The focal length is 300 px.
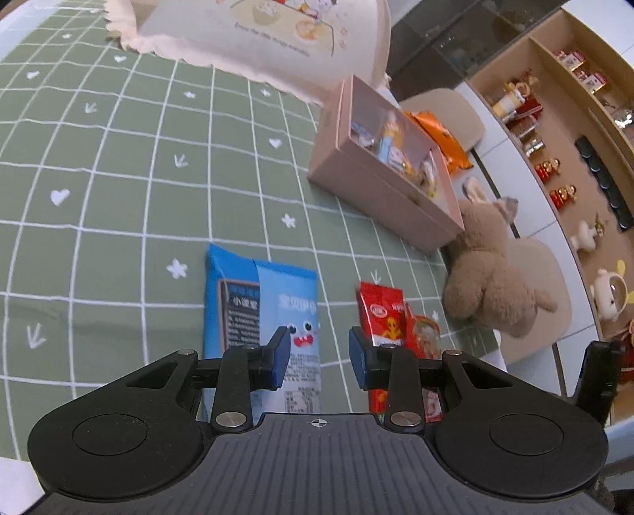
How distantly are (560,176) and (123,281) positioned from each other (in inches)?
62.38

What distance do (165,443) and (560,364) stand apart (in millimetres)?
1253

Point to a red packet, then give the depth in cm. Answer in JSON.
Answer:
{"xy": [382, 312], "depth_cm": 27.3}

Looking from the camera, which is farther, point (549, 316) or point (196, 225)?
point (549, 316)

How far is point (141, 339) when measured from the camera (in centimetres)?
15.2

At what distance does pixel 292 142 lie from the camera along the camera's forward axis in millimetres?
320

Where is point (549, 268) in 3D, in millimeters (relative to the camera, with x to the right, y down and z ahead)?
(776, 22, 772)

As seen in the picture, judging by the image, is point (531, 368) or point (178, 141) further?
point (531, 368)

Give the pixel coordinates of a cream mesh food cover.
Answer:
(258, 35)

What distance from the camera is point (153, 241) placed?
0.182 meters

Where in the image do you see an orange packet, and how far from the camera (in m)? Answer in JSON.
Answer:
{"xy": [443, 138], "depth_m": 0.461}

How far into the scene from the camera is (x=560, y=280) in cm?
74.2

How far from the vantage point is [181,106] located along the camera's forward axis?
0.245 m

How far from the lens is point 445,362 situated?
87 millimetres

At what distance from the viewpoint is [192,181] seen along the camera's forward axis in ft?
0.724

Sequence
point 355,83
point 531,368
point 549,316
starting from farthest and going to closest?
point 531,368 → point 549,316 → point 355,83

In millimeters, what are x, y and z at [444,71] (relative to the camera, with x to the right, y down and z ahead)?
(695, -1042, 1276)

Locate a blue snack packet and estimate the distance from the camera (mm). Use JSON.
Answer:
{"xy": [258, 309], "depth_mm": 190}

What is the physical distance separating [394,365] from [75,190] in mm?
224

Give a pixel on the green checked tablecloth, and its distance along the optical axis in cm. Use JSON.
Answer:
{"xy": [118, 166], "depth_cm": 18.3}

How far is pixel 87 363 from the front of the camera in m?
0.124

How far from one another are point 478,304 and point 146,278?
358 millimetres
